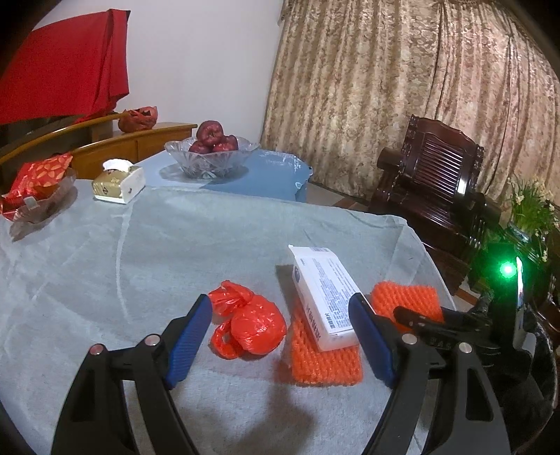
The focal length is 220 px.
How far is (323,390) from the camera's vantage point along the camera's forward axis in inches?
5.97

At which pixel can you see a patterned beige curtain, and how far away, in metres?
[403,87], 1.287 metres

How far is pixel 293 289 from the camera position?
0.253 metres

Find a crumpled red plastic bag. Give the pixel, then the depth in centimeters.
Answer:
(250, 324), 16.6 centimeters

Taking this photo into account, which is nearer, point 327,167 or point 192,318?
point 192,318

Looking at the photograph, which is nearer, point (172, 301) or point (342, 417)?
point (342, 417)

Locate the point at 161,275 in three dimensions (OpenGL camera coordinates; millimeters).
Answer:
(-147, -47, -235)

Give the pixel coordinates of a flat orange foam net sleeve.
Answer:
[324,357]

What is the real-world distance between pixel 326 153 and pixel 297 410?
2.165 metres

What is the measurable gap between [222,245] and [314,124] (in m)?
2.052

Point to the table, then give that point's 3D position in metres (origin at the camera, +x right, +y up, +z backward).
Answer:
(147, 251), at (-0.188, -0.019, -0.262)

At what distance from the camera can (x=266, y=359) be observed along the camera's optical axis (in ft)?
0.570

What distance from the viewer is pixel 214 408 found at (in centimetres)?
12.6

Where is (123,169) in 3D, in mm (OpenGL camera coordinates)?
(-339, 149, -355)

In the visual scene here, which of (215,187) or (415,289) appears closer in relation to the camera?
(415,289)

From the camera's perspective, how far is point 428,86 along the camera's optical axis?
1.121 m

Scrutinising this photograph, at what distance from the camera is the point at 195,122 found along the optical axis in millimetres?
1546

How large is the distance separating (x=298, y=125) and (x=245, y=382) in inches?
90.35

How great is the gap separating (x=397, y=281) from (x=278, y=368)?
0.711 ft

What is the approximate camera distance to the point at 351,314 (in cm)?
10.8

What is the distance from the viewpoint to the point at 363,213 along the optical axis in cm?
41.2
